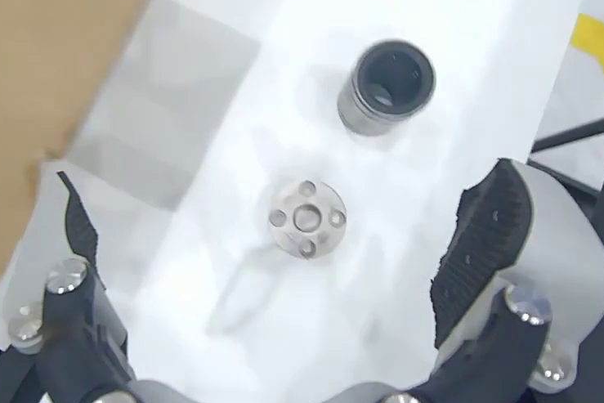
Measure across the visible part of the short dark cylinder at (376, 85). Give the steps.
Physical size ≈ 4.9 cm
Edge pixels: (351, 71), (421, 110)
Size in the image = √((421 − 351)² + (110 − 71)²) = 80 px
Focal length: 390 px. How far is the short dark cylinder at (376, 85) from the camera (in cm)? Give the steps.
Depth = focal length × physical size ÷ size in the image = 390 × 4.9 ÷ 80 = 23.9 cm
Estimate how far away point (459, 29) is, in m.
0.309
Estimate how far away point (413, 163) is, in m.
0.301
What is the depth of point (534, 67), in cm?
30.4
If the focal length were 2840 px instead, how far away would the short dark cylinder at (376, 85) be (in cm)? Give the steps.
Depth = focal length × physical size ÷ size in the image = 2840 × 4.9 ÷ 80 = 174.0 cm
